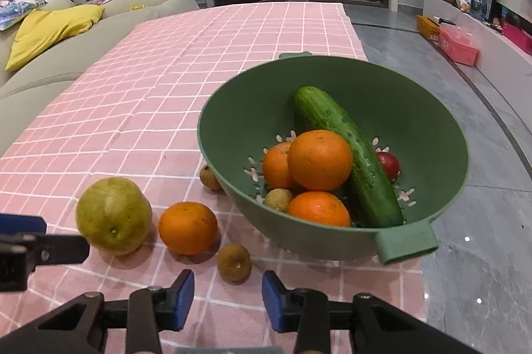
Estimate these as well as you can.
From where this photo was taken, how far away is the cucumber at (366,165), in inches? 8 in.
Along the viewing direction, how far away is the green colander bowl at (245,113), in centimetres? 24 cm.
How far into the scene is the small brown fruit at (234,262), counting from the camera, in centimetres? 19 cm.
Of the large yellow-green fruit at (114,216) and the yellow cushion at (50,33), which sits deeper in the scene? The yellow cushion.
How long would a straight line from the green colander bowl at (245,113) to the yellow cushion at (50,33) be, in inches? 48 in.
